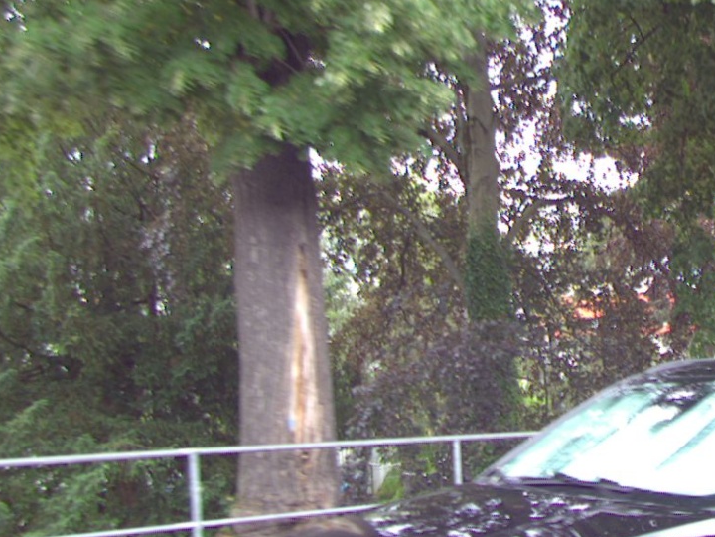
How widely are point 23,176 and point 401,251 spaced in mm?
5763

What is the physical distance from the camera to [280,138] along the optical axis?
6.54m

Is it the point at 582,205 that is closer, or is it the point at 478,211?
the point at 478,211

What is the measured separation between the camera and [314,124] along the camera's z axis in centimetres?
643

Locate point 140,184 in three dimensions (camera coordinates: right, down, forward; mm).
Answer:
(-3553, -1313, 17540)

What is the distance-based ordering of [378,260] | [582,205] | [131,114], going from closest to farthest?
[131,114], [582,205], [378,260]

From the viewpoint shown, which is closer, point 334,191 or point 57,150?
point 334,191

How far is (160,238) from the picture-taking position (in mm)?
14263

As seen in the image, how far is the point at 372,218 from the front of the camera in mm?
18248

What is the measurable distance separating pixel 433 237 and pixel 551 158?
3.15 metres

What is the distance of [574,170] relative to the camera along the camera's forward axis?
17889mm

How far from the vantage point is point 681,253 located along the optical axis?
1330cm

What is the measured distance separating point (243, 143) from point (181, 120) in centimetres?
68

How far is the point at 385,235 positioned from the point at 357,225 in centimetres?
88

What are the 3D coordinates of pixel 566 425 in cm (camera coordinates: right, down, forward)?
(90, 64, 413)

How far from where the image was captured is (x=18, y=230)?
17.0 meters

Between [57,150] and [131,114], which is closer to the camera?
[131,114]

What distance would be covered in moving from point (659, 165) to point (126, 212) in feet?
33.9

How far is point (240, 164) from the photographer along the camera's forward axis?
7411 millimetres

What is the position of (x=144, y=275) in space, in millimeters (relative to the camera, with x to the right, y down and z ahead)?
(-3193, 148, 15936)

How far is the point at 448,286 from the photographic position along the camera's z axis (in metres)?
16.7

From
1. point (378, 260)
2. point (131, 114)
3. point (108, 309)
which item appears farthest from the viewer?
point (108, 309)

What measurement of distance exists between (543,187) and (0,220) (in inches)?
330
